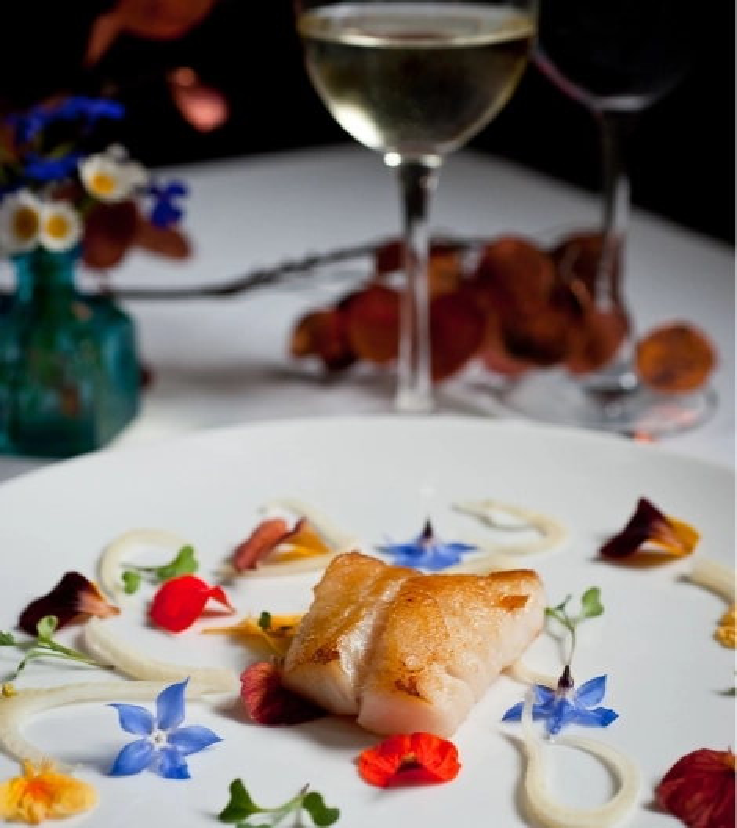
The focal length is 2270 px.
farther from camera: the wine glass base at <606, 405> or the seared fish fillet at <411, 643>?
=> The wine glass base, I'd say.
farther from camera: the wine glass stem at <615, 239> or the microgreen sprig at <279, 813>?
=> The wine glass stem, I'd say.
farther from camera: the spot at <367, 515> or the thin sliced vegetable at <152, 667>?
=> The spot at <367, 515>, I'd say.
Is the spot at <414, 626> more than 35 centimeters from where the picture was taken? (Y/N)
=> Y
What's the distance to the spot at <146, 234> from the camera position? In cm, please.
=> Roughly 78.3 centimeters from the viewpoint.
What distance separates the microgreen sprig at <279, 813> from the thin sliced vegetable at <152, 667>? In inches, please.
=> Somewhere around 2.6 inches.
